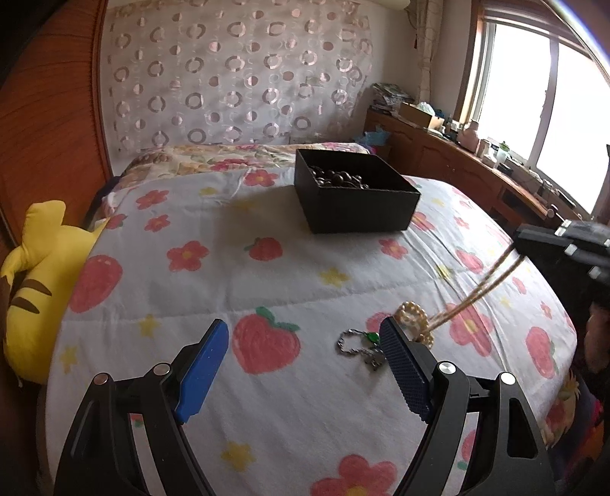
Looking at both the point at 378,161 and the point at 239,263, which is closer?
the point at 239,263

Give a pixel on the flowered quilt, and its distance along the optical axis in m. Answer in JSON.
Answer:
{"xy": [191, 298], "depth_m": 0.175}

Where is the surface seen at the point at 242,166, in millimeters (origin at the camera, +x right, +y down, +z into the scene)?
(-291, -432, 1009)

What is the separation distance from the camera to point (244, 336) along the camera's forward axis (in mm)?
159

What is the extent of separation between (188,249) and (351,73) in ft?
7.23

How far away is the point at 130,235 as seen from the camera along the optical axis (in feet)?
0.72

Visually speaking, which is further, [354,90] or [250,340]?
[354,90]

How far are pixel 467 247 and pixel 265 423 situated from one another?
1.088 ft

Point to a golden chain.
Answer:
(477,292)

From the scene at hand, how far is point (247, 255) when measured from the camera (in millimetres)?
218

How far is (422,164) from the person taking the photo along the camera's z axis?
1482 millimetres

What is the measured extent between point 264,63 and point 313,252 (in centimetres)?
196.0

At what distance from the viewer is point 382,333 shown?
11.1cm

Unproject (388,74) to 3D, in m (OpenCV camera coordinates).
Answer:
(0.819, -1.806, 1.652)

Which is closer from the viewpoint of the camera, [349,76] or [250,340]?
[250,340]

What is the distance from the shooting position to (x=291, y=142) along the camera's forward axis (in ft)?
6.47

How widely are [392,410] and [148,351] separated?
0.18 m

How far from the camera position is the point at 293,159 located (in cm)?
111.8

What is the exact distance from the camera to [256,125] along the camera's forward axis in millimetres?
1756
